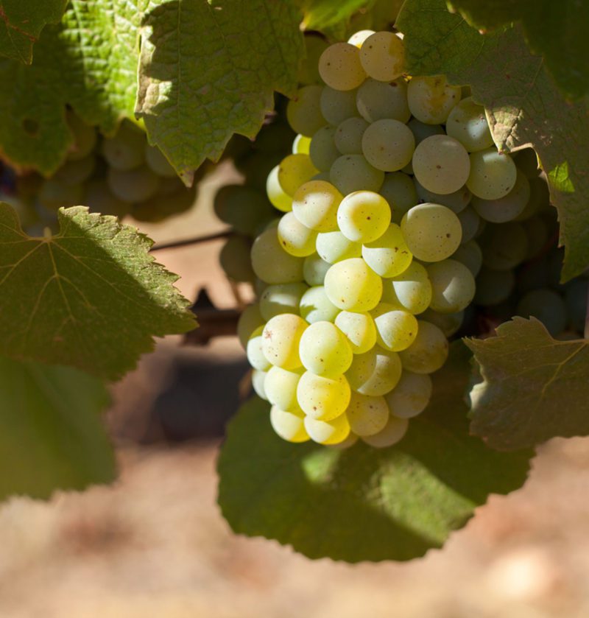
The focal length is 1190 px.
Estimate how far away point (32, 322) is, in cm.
31.3
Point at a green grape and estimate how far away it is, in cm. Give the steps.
Location: (441, 164)
Edge pixels: (424, 139), (459, 190)
Size in pixels = √((459 − 424)² + (190 − 139)²) = 62 px
Physical size ≈ 1.4 cm
Depth = focal length × physical size / size in pixels = 1190 × 1.4 / 62 = 26.9 cm
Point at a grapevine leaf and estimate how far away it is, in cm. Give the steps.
Location: (366, 481)
Edge pixels: (220, 499), (527, 461)
Size in pixels = √((527 − 220)² + (499 − 461)²) = 309 px
Physical size ≈ 9.0 cm
Depth = focal length × physical size / size in pixels = 1190 × 9.0 / 309 = 34.7 cm
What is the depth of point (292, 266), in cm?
29.5
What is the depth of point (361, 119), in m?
0.28
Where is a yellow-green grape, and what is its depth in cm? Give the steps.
Location: (375, 372)
Edge pixels: (349, 382), (400, 361)
Size in pixels = √((400 − 349)² + (382 − 361)²) = 55 px
Physical size ≈ 1.3 cm
Depth = focal length × physical size / size in pixels = 1190 × 1.3 / 55 = 28.1 cm
